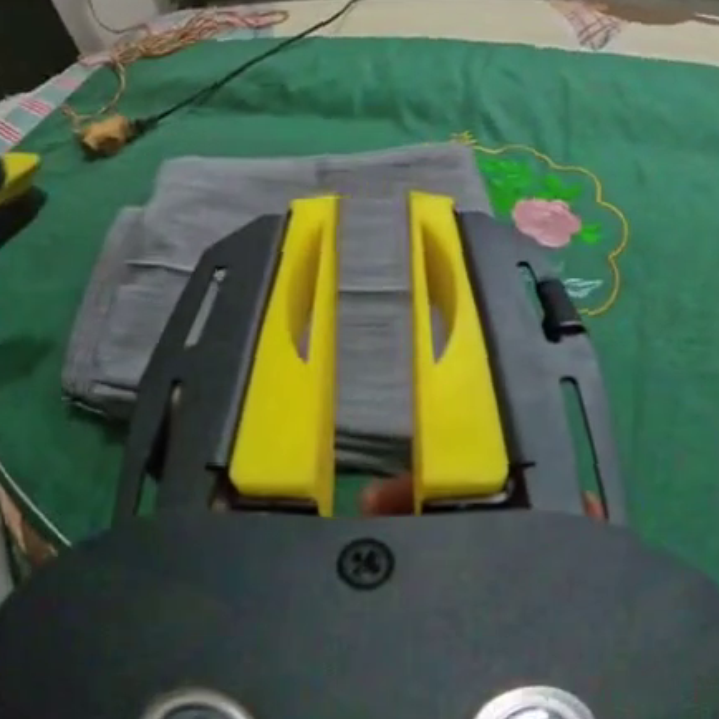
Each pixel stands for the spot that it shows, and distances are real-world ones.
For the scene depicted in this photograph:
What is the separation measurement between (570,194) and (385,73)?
34.6 cm

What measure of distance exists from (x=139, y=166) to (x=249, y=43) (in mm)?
340

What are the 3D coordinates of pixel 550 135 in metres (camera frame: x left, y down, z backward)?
(-0.227, -0.250, -0.468)

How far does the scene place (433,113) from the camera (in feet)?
1.746

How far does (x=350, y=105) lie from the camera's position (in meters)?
0.584

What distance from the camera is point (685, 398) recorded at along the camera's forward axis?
32.2 centimetres

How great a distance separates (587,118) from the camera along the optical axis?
46.4 centimetres

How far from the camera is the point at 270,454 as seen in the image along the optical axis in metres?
0.071

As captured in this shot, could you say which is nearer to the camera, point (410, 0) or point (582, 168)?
point (582, 168)

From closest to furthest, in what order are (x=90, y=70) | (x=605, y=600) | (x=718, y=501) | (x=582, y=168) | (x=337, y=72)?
(x=605, y=600), (x=718, y=501), (x=582, y=168), (x=337, y=72), (x=90, y=70)

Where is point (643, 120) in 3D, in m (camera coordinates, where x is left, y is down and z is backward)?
(-0.347, -0.265, -0.442)

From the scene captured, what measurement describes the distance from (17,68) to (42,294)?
858mm

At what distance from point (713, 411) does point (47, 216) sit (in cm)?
86.5

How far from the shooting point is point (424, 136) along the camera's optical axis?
524 millimetres

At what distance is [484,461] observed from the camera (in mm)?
70

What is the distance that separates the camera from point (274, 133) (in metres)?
0.598

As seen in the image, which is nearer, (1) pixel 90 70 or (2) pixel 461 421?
(2) pixel 461 421

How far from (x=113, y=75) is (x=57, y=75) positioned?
1.184 ft

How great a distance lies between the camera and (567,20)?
587 millimetres

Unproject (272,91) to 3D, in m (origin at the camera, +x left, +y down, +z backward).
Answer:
(0.144, -0.411, -0.640)

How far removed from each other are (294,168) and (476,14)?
0.540 metres

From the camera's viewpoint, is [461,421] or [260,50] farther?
[260,50]

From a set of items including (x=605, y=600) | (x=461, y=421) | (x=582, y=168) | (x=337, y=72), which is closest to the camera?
(x=605, y=600)
